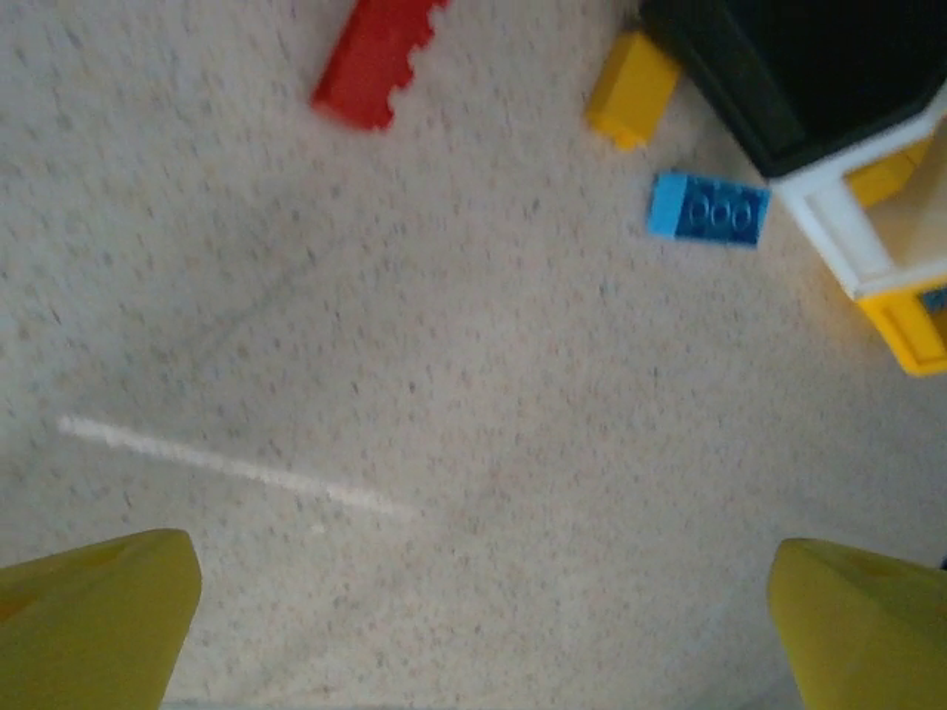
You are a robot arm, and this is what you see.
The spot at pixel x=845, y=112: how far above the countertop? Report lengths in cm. About 5.2 centimeters
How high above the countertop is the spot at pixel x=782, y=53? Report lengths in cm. About 4.3 centimeters
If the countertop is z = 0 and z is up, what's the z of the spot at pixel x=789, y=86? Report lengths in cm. About 4.4 centimeters
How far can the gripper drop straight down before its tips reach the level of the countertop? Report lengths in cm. About 17.5 centimeters
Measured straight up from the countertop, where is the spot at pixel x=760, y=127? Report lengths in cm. About 3.5 centimeters
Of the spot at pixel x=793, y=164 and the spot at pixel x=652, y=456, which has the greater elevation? The spot at pixel x=793, y=164
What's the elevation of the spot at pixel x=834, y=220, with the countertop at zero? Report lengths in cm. About 4.0 centimeters
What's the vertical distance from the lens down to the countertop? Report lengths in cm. About 24.1 centimeters
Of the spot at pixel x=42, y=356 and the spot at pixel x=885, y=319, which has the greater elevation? The spot at pixel x=885, y=319
